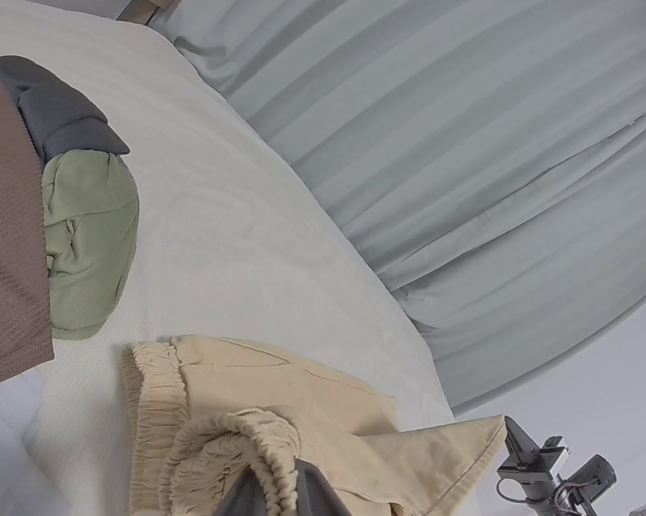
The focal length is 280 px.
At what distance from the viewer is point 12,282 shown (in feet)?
0.269

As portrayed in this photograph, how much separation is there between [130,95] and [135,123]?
0.277ft

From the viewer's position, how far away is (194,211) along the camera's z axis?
1.010 ft

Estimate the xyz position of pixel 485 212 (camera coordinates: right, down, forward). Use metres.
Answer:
(0.708, -0.219, 1.206)

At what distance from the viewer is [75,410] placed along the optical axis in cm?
9.6

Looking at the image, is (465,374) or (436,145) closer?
(436,145)

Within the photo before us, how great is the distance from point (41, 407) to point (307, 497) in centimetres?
13.4

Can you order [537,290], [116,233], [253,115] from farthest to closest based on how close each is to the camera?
[537,290] → [253,115] → [116,233]

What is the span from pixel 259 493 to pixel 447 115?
1.235 metres

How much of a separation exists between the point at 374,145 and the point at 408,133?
136 millimetres

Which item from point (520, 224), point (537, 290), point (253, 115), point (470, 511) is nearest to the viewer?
point (470, 511)

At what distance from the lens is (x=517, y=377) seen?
175.8cm

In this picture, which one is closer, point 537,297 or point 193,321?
point 193,321

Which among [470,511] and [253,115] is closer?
[470,511]

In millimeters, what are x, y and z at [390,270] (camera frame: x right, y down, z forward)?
(316, 54, 1342)

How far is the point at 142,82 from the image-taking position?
40.5 centimetres

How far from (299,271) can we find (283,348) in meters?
0.194

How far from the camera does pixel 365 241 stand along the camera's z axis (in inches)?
50.97

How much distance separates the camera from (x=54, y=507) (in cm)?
5.3

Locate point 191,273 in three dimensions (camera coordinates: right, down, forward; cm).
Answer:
(-11.9, 1.1, 24.2)

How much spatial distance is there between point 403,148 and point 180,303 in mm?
1073

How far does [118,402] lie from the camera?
0.119 metres

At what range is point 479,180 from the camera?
3.796 ft
